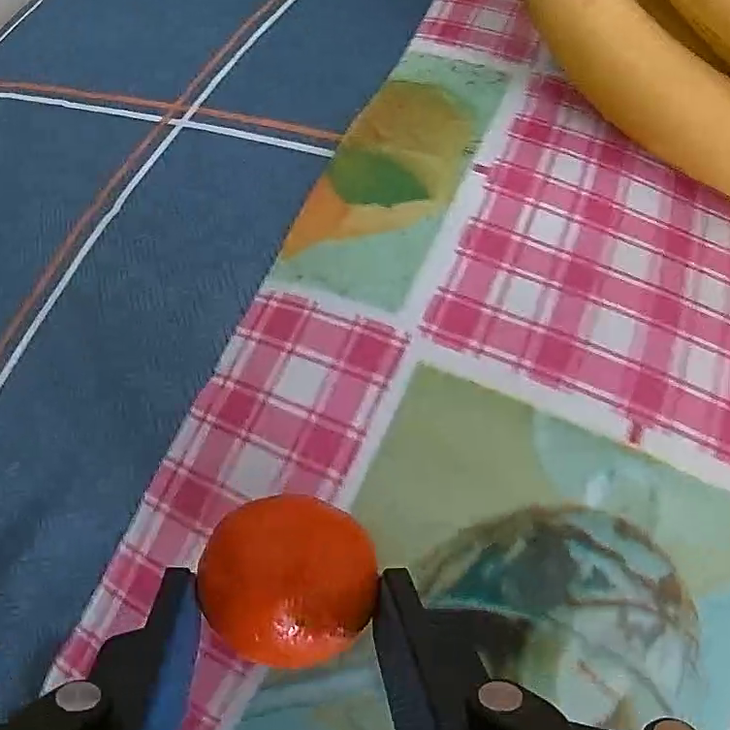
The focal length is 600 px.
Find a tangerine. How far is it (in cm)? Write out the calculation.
Pixel: (285, 570)
Edges: (197, 581), (377, 581)
Size in pixels = 377 - 197 = 180 px
Physical size ≈ 3.6 cm
Depth = focal length * physical size / size in pixels = 600 * 3.6 / 180 = 12.0 cm
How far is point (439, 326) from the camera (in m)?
0.150
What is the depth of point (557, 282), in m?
0.145
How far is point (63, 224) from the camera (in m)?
0.192
